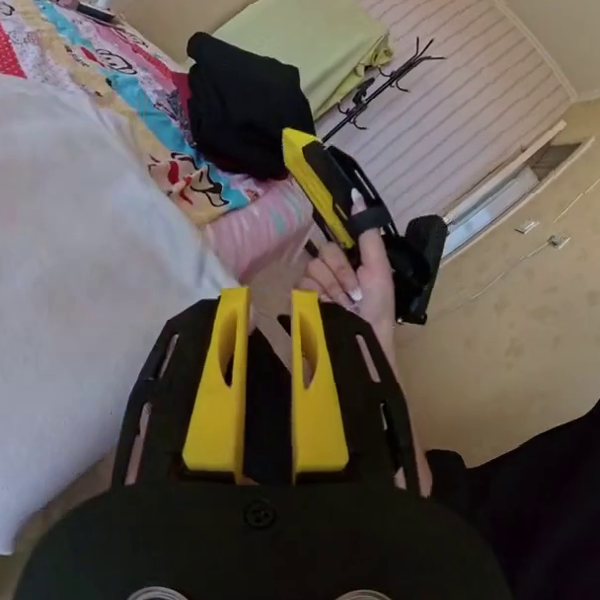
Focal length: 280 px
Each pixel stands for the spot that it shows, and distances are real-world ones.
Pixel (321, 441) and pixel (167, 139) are 61.3 cm apart.
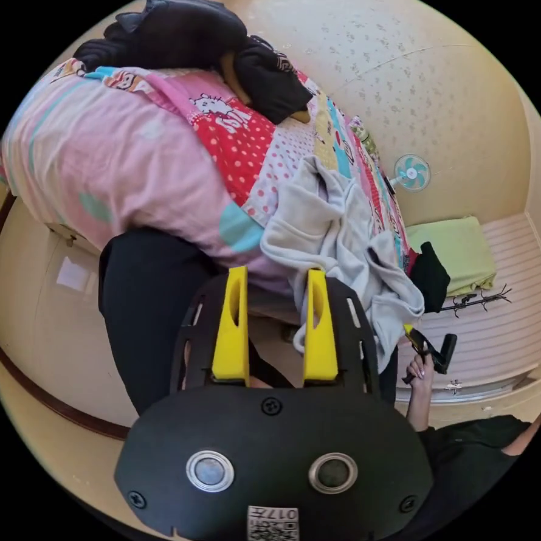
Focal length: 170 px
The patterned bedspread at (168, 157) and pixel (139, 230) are 9.2 cm apart.
